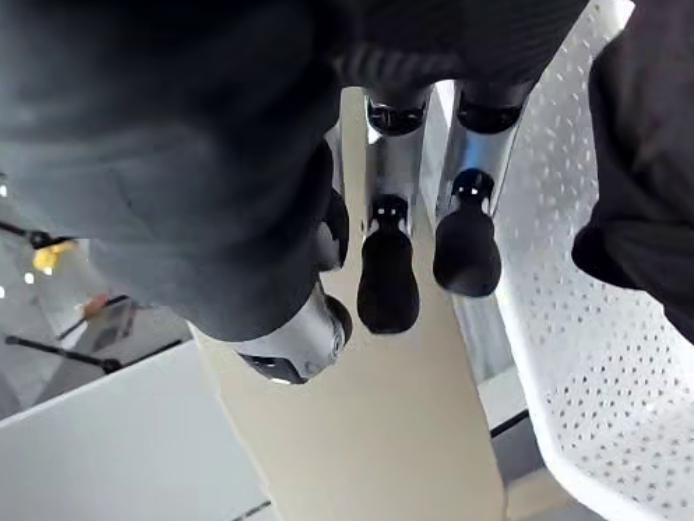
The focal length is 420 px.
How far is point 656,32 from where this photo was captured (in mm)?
233

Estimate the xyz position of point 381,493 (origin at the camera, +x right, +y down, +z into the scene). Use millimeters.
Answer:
(26, 176, 307)

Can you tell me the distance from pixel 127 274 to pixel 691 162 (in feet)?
0.919

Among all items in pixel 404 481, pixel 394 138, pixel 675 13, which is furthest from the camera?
pixel 404 481

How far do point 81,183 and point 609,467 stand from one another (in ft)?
1.155

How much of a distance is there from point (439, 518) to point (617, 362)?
171 millimetres

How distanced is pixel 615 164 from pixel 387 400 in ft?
0.694

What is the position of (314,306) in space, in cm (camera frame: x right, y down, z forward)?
(-0.7, 1.0, 8.7)

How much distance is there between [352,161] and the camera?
10.74 inches

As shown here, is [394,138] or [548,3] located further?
[394,138]

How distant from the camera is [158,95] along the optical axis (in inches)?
1.68

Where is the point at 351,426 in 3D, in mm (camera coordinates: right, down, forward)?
(3, 123, 305)

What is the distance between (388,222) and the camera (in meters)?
0.131

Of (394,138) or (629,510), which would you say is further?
(629,510)

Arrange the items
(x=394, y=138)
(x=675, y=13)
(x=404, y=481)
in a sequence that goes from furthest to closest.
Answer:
(x=404, y=481)
(x=675, y=13)
(x=394, y=138)

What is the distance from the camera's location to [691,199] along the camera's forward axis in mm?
241

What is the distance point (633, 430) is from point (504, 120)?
292 millimetres

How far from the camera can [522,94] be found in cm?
10.7

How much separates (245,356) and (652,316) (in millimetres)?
320

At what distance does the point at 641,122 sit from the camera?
0.827 ft

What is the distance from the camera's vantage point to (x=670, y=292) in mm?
249

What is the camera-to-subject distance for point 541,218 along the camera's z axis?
285 mm

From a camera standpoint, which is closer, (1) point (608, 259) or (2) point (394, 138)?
(2) point (394, 138)
